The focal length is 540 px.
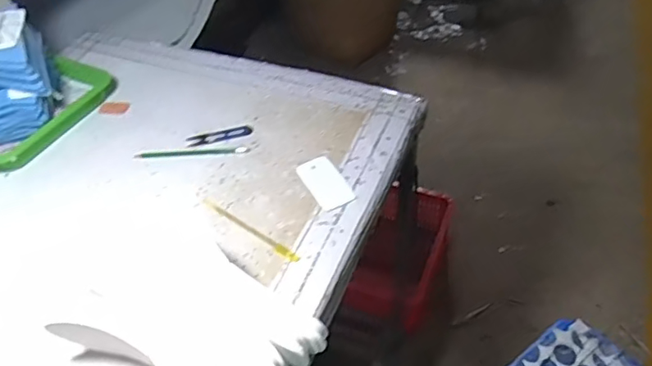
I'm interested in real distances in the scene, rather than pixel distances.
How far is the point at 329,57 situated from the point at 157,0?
1145mm

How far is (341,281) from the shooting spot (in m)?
0.687

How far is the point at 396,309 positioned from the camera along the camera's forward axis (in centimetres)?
154.4

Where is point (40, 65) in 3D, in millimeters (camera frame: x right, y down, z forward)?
(-458, -190, 865)

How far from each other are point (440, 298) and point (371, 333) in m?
0.236

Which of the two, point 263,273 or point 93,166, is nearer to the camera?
point 263,273

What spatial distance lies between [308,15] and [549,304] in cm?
163.5

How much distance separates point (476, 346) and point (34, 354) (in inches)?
48.66

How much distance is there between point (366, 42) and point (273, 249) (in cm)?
195.7

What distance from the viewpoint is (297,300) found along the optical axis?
660 mm

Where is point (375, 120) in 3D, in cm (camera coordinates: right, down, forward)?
(8.1, -10.3, 88.9)

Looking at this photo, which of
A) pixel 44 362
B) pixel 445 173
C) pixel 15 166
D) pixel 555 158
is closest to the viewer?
pixel 44 362

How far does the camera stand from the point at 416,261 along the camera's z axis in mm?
1578

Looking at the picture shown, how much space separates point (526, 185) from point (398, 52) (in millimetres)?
963

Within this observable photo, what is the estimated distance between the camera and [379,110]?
90.6 cm

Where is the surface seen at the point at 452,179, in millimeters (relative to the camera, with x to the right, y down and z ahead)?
(557, -14, 2372)

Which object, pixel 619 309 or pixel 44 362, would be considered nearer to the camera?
pixel 44 362

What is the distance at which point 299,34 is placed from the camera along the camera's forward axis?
2614 mm

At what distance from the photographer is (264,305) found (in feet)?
1.947

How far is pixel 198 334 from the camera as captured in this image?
0.566 metres

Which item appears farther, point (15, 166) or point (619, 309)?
point (619, 309)

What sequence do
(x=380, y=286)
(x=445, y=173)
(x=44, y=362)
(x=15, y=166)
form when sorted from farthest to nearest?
(x=445, y=173), (x=380, y=286), (x=15, y=166), (x=44, y=362)

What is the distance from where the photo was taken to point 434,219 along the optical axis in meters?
1.662
